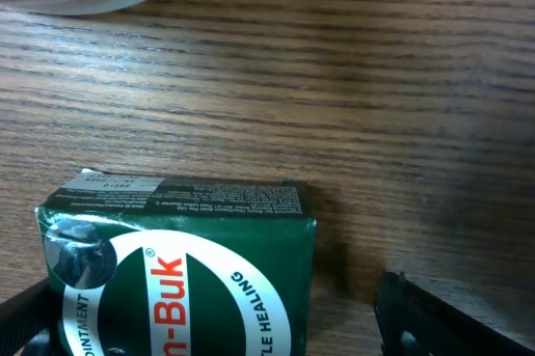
What left-right and up-down translation of the end effector aligns it with the small green box at (180,252), leaving depth alone?
Just 1.0 centimetres left and 2.3 centimetres up.
What is the depth value of the small green box at (180,252)?
Approximately 7.5 centimetres.
